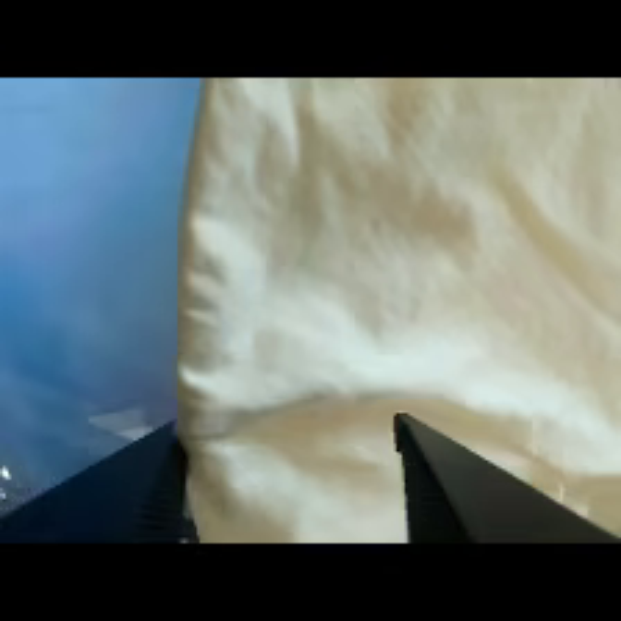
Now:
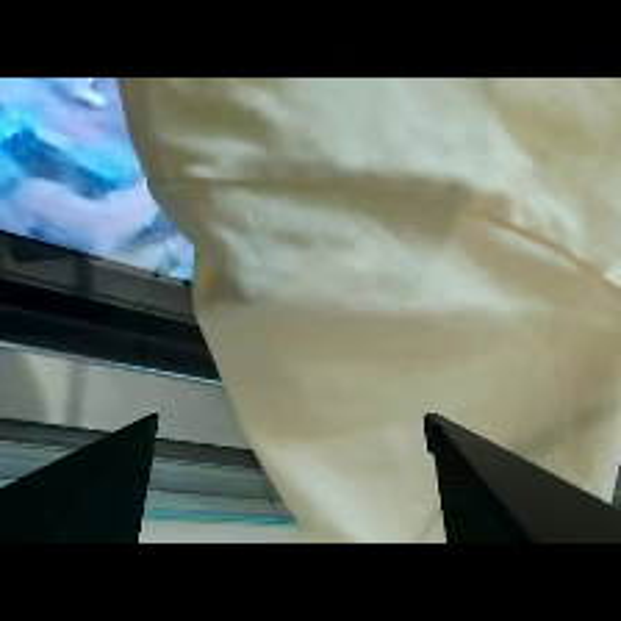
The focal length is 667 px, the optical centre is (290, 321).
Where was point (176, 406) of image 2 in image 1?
out of view
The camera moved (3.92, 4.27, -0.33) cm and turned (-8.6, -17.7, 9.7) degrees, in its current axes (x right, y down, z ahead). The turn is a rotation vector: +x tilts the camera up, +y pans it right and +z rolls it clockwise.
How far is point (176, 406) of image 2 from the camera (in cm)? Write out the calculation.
Same point in image 1: out of view, so can't triangulate
Estimated depth ~ 22.3 cm
